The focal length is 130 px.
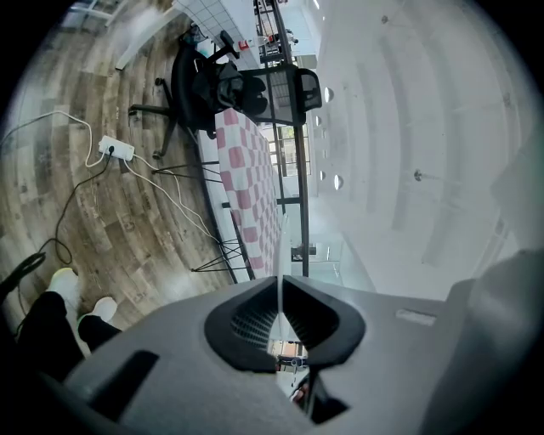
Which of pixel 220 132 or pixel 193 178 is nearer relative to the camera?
pixel 220 132

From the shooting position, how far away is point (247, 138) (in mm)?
597

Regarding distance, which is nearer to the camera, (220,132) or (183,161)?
(220,132)

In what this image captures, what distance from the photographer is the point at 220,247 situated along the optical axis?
160.0 centimetres

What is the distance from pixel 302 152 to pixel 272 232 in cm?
77.6

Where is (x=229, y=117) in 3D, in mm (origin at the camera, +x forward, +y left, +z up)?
(463, 200, 430)

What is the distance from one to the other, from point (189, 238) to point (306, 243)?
1.271 meters

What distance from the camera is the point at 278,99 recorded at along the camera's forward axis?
0.807 m

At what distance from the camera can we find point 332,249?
4628 mm

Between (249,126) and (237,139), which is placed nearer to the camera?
(237,139)

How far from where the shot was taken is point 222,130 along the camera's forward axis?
1.592 ft

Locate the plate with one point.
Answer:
(280, 247)

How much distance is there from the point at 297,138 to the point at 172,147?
115.1 cm

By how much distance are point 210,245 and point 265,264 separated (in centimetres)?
94.2

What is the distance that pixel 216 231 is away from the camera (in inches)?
59.61

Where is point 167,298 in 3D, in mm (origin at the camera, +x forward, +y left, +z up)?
(771, 895, -685)

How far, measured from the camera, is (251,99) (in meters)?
0.789

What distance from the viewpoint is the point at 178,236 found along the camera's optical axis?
1014 mm
